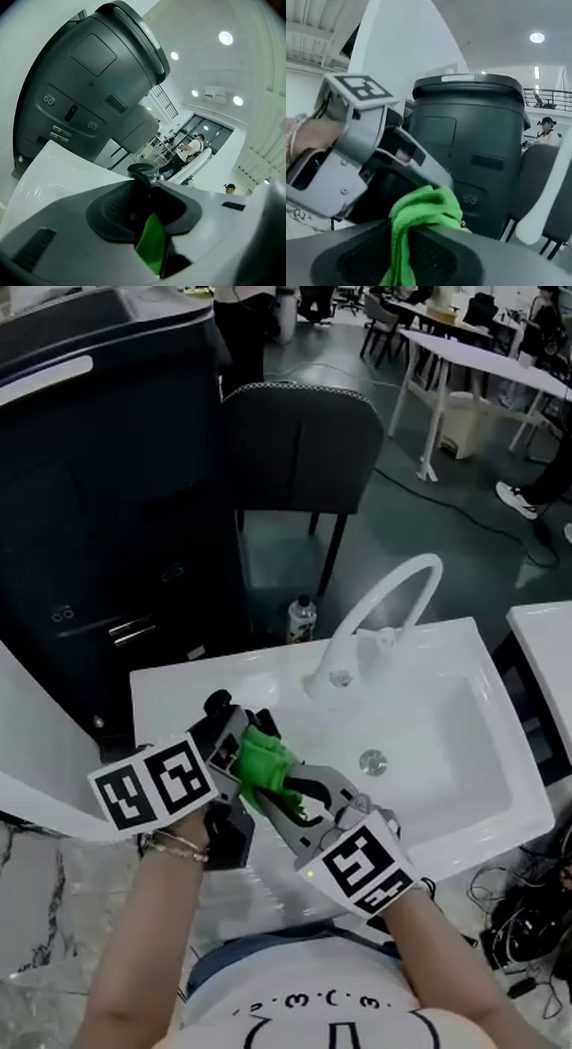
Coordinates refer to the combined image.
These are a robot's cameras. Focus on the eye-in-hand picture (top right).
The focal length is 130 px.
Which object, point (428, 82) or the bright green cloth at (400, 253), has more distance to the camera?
point (428, 82)

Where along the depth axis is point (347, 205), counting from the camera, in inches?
approximately 3.1 inches

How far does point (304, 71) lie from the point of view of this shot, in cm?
approximately 209.9 centimeters

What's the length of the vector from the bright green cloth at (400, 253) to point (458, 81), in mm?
approximately 542 millimeters

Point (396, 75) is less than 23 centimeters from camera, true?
no

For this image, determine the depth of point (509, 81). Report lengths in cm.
approximately 43.8 centimeters

